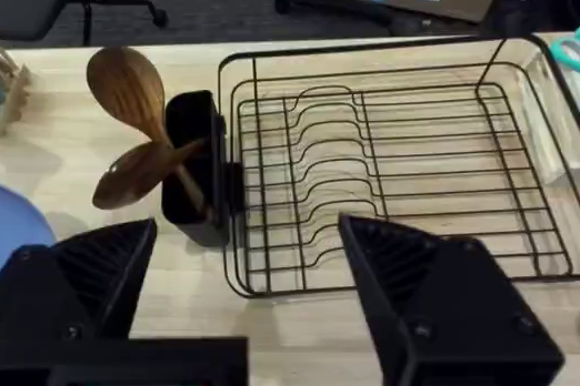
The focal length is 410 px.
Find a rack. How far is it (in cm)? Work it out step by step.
Position in the image: (388, 138)
Edges: (243, 173), (565, 156)
Span in pixels = sqrt((565 - 243)^2 + (173 - 156)^2) = 322 px
Actual span ≈ 38.9 cm
Depth = focal length * actual span / span in pixels = 410 * 38.9 / 322 = 49.5 cm
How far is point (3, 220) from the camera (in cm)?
40.1
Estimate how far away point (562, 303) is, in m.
0.447
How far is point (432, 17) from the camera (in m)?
1.745
